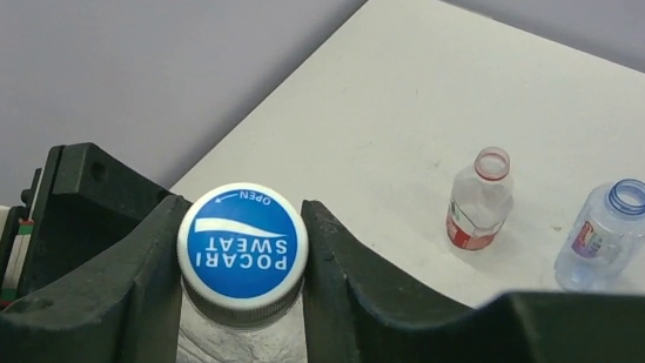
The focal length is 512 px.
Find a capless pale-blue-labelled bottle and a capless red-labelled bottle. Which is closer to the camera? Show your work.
Capless pale-blue-labelled bottle: at (606, 233), depth ≈ 44.6 cm
Capless red-labelled bottle: at (478, 199), depth ≈ 52.2 cm
Depths: 44.6 < 52.2
Closer: capless pale-blue-labelled bottle
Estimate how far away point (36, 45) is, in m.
0.532
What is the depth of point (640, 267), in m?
0.553
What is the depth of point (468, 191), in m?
0.525
